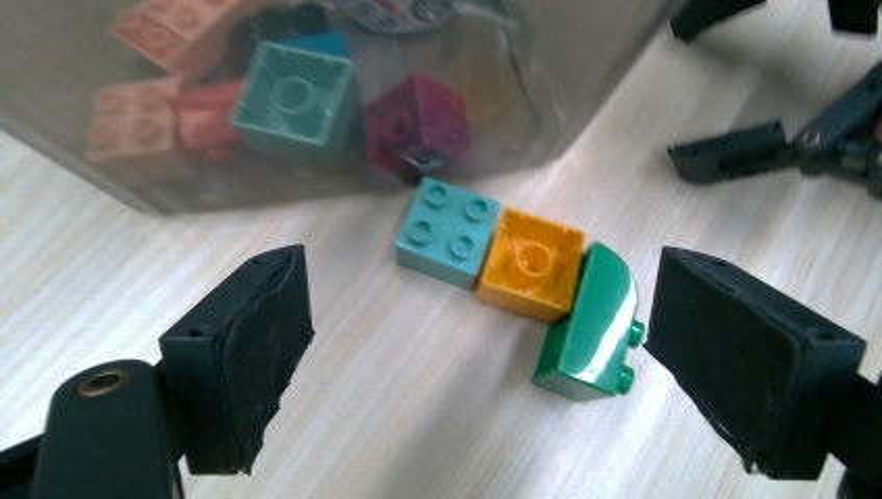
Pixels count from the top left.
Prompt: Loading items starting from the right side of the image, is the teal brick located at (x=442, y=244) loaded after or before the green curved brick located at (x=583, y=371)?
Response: after

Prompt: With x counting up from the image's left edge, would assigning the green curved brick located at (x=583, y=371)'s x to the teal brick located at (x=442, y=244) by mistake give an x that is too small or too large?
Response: too large

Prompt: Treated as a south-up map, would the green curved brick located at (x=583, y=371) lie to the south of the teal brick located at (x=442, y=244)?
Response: no

